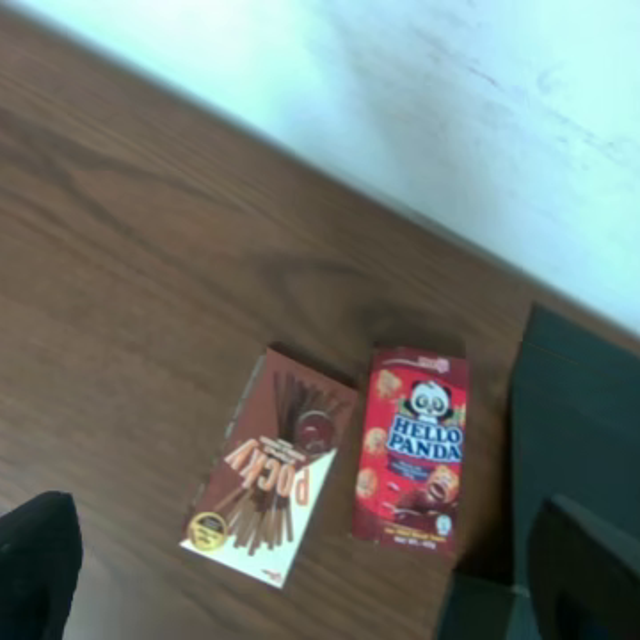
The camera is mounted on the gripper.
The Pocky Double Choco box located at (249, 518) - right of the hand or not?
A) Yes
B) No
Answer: B
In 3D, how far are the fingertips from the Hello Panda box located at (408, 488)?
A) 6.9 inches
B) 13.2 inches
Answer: B
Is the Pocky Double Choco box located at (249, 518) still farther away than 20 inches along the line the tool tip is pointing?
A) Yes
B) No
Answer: B
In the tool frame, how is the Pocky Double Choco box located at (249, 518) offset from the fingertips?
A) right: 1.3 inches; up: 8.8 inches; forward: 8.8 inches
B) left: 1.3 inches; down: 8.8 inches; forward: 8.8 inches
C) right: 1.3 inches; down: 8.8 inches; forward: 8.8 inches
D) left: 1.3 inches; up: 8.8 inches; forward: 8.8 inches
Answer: B
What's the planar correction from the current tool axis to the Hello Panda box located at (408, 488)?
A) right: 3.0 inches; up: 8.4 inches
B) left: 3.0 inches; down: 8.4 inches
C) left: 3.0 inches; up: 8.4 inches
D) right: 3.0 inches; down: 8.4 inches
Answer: D
